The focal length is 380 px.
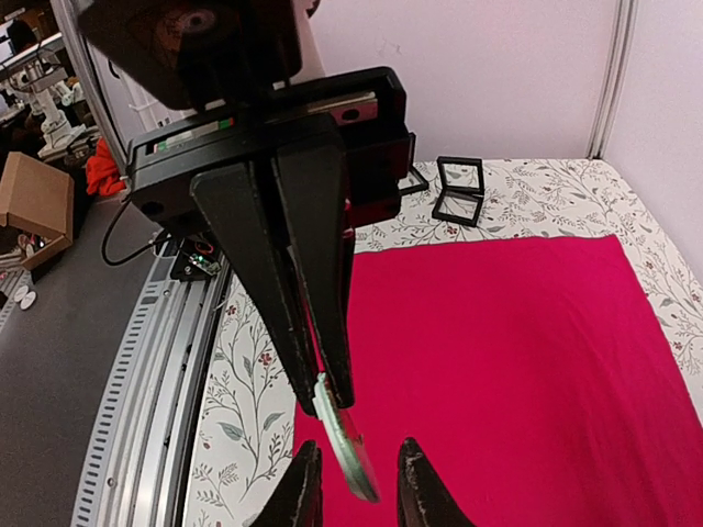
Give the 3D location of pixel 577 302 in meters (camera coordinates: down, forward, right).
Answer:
(0.052, 0.416, 0.285)

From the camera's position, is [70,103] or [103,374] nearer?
[103,374]

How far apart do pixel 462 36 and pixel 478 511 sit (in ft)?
2.215

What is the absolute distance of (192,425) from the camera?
0.358 metres

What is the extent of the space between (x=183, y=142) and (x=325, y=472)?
1.036ft

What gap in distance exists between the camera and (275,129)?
108 millimetres

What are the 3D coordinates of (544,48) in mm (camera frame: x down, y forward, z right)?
(-390, 549, 350)

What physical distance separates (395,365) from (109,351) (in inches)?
15.15

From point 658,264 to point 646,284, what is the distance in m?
0.061

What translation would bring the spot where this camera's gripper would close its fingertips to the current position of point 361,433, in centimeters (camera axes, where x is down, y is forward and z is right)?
(11.6, 24.8, 0.7)

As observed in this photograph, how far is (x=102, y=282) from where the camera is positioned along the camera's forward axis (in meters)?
0.528

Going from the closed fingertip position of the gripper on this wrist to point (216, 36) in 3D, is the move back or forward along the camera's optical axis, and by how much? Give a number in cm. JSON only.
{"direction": "back", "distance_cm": 3.4}

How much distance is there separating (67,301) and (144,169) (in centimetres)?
58.6

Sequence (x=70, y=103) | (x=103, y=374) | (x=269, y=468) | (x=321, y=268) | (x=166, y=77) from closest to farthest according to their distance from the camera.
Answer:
1. (x=166, y=77)
2. (x=321, y=268)
3. (x=269, y=468)
4. (x=103, y=374)
5. (x=70, y=103)

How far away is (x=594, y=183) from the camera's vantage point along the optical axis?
0.585 meters

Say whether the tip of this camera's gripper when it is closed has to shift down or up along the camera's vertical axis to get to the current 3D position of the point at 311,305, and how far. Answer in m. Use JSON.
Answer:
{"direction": "up", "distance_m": 0.040}

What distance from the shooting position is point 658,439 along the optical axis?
276 mm

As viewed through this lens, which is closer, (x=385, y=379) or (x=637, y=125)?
(x=385, y=379)

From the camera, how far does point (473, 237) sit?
0.517 metres

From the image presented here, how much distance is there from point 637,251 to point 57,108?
1.621 metres

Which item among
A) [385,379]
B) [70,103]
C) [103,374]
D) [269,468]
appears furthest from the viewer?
[70,103]

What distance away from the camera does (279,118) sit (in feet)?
0.362

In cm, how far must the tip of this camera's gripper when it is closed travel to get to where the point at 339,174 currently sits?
7.8

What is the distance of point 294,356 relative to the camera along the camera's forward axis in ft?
0.336

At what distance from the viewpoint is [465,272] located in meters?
0.471

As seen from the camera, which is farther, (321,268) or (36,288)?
(36,288)

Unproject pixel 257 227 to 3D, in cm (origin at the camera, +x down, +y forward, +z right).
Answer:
(-0.9, 10.2, -2.7)
